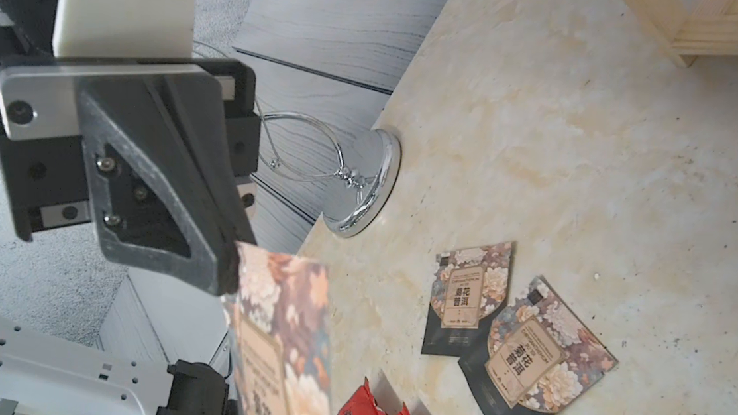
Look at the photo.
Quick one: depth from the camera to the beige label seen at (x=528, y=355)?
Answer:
11.8 inches
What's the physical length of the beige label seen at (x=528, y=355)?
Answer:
1.9 inches
